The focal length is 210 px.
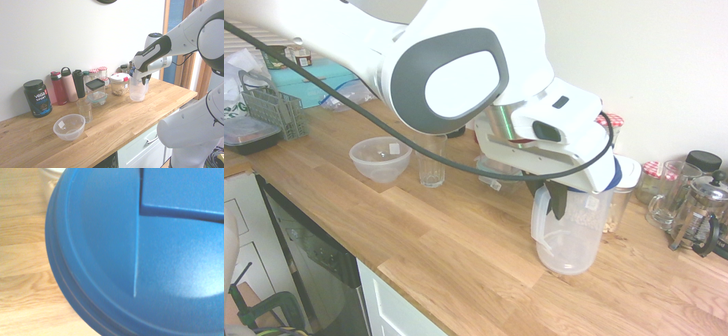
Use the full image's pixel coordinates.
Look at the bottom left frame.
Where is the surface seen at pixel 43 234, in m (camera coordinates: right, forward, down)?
(-0.111, 0.346, -0.024)

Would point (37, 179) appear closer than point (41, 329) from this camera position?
No

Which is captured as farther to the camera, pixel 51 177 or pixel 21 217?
pixel 21 217

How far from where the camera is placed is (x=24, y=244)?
333 millimetres

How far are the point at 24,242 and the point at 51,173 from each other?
0.13 meters

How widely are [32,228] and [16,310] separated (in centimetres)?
12.9

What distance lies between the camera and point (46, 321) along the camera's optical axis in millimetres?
292

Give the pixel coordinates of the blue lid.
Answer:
(147,249)

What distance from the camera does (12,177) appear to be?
0.38 m

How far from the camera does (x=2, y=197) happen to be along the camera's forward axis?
363 millimetres

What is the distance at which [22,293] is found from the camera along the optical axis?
30.2cm

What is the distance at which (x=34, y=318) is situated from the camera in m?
0.29

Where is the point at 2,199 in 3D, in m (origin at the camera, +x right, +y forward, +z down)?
(-0.185, 0.361, -0.086)

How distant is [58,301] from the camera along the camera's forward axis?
0.30 meters

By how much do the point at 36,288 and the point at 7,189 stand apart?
0.19m

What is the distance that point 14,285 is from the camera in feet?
1.00

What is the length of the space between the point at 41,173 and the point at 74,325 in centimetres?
20.4

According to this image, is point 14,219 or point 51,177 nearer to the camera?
point 51,177
